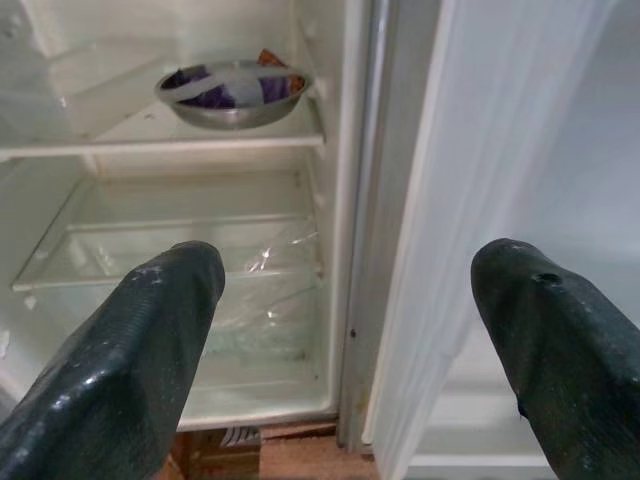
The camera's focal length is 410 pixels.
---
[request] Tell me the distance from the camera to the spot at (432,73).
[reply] About 21.5 centimetres
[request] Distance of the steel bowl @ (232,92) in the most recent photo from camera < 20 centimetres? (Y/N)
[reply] N
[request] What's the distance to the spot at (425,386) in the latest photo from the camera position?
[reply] About 33.3 centimetres
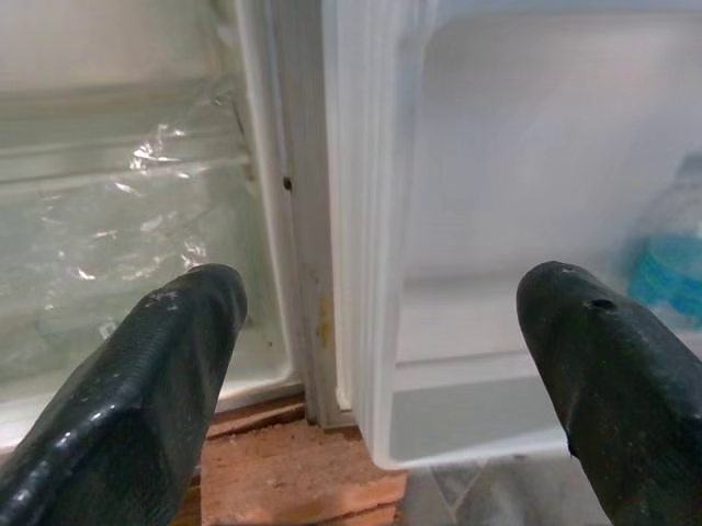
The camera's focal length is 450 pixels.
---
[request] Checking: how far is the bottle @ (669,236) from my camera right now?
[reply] About 34.8 centimetres
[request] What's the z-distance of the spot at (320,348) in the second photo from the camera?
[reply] About 38.7 centimetres
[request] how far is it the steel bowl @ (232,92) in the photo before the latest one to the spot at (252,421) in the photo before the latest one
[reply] About 47.3 centimetres
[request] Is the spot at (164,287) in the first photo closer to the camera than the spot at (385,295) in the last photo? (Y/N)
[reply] Y
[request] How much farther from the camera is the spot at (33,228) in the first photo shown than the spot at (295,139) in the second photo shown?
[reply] 24.8 centimetres
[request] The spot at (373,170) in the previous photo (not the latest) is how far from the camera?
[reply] About 32.2 centimetres
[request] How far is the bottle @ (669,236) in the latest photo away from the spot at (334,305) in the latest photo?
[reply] About 26.6 centimetres
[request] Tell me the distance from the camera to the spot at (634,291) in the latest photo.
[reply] About 37.0 centimetres
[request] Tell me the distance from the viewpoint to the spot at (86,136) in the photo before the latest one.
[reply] About 43.1 centimetres
